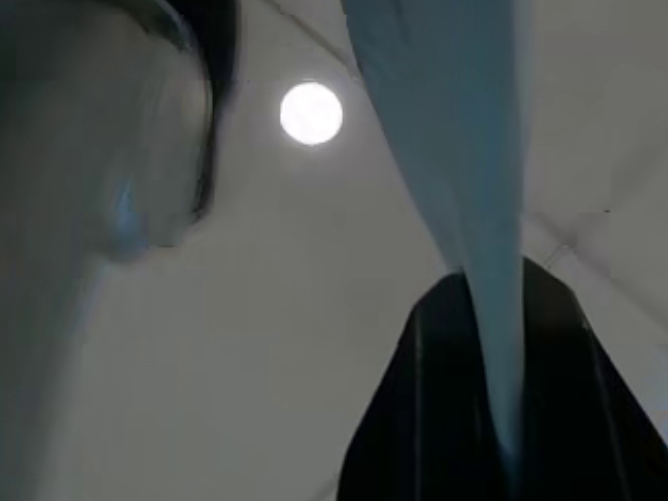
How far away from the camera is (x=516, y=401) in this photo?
0.249 feet

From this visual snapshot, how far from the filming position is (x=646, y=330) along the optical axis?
684 millimetres

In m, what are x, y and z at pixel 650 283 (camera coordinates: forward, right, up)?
(0.667, 0.258, -0.027)

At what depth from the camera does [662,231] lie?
2.125 ft

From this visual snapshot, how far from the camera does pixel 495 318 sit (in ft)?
0.260

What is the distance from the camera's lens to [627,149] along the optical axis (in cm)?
61.9

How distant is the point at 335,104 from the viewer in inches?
24.06

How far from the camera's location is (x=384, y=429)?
75 mm

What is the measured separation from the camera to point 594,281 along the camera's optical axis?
0.666m

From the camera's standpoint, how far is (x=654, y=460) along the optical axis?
0.072m
